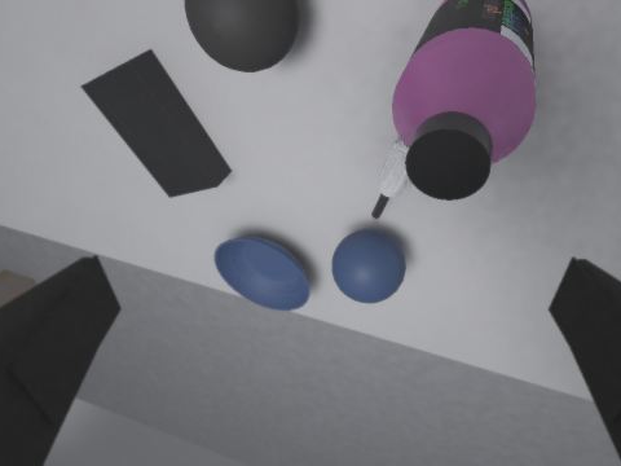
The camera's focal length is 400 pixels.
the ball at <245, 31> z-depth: 220 mm.
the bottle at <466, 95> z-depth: 142 mm.
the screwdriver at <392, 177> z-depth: 297 mm.
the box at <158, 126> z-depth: 344 mm.
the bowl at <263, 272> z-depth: 478 mm.
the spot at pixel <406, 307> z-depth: 430 mm.
